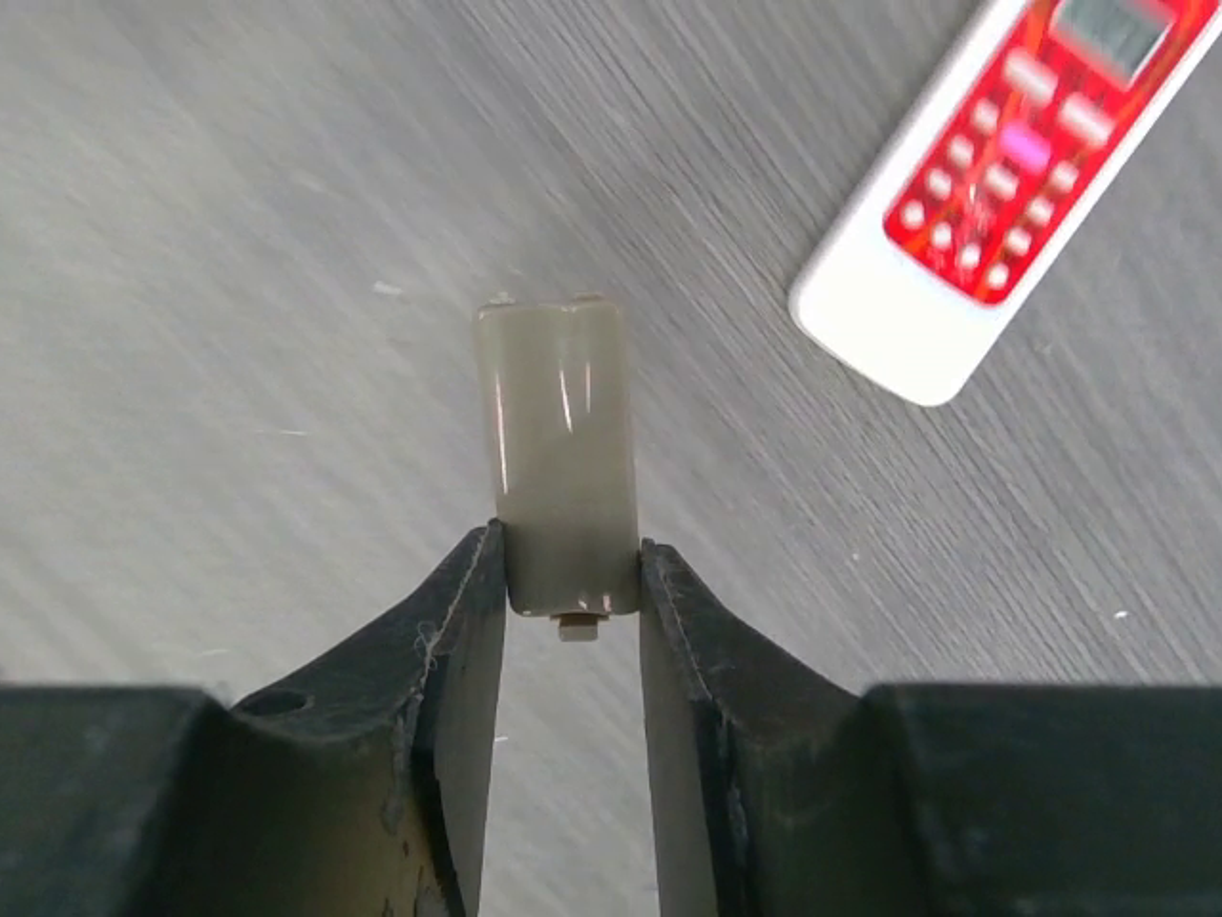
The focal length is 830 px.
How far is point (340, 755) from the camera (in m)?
0.05
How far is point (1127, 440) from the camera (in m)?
0.25
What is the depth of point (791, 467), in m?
0.25
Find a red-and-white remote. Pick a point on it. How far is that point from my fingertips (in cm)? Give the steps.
Where the fingertips would meet: at (572, 555), depth ~ 14.9 cm
Red-and-white remote: at (1064, 71), depth ~ 20.8 cm
Forward = object depth - fingertip depth = 20.8 - 14.9 = 5.9 cm
Right of the fingertips ~ 12.4 cm
Down from the fingertips ~ -11.6 cm
Total distance = sqrt(forward**2 + right**2 + down**2) = sqrt(5.9**2 + 12.4**2 + (-11.6)**2) = 18.0 cm
